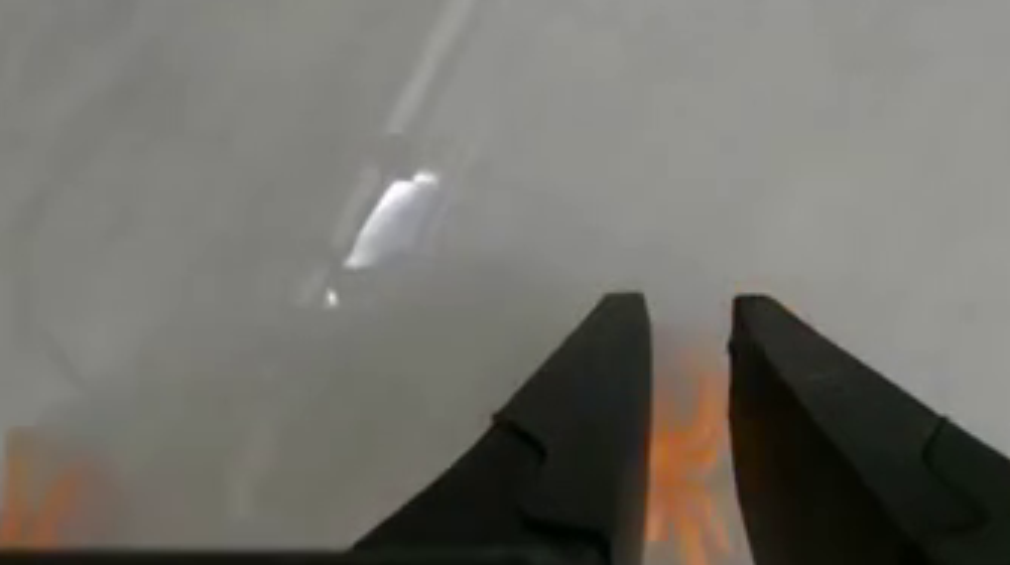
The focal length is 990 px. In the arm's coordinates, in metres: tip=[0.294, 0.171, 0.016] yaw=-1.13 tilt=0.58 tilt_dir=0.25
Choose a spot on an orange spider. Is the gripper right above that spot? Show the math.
Orange spider: at (684, 448)
Where the gripper would land: (671, 361)
Offset right in the image ≈ 0.002 m
Offset up in the image ≈ -0.011 m
Image right, in the arm's axes = (cos(yaw), sin(yaw)) = (cos(-1.13), sin(-1.13)) = (0.427, -0.904)
Image up, in the arm's axes = (-sin(yaw), cos(yaw)) = (0.904, 0.427)
Move = offset right × image right + offset up × image up = 0.002 × (0.427, -0.904) + (-0.011) × (0.904, 0.427) = (-0.009, -0.007) m
Target = tip + move = (0.294, 0.171) + (-0.009, -0.007) = (0.285, 0.164) m
Distance to move = √((-0.009)² + (-0.007)²) = 0.011 m
Lined up (within 0.02 m)? 0.011 < 0.02, so yes
